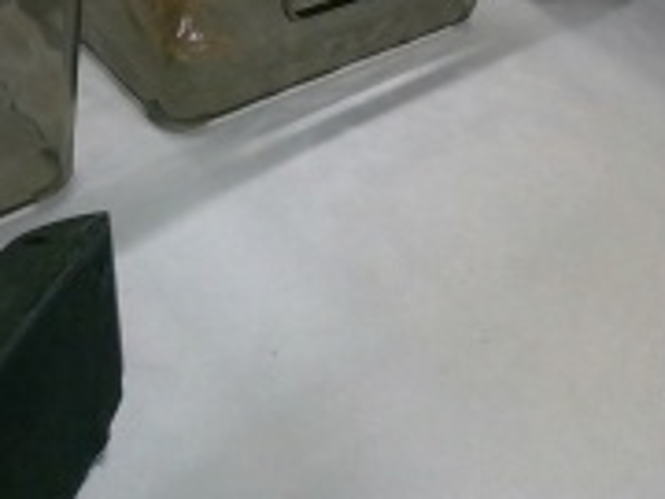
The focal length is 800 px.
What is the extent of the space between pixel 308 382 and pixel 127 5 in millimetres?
113

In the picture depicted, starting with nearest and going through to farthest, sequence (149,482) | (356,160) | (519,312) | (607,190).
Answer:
1. (149,482)
2. (519,312)
3. (356,160)
4. (607,190)

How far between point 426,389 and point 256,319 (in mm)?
45

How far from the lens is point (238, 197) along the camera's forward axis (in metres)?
0.223

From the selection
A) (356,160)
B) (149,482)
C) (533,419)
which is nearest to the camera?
(149,482)

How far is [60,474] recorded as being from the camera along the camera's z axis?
81mm

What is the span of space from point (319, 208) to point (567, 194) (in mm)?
87

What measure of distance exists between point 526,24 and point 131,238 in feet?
0.666

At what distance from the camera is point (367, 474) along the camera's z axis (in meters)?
0.179

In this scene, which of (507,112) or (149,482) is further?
(507,112)

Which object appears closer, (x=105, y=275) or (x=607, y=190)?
(x=105, y=275)

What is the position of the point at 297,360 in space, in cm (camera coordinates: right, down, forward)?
(-0.8, 2.6, 19.4)

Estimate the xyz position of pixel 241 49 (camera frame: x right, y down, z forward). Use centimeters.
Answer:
(-2.5, -5.6, 22.3)

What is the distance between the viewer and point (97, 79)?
23.9 centimetres

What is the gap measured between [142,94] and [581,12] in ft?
0.694

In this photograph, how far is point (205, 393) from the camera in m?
0.182

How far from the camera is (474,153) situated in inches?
10.38

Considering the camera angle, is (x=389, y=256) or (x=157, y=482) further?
(x=389, y=256)

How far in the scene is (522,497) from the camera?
0.607 feet

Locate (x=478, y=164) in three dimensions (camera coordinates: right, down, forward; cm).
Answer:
(4.8, -2.8, 26.0)

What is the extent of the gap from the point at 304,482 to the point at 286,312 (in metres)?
0.044

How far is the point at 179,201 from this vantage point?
0.217 meters

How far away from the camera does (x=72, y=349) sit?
0.082 m
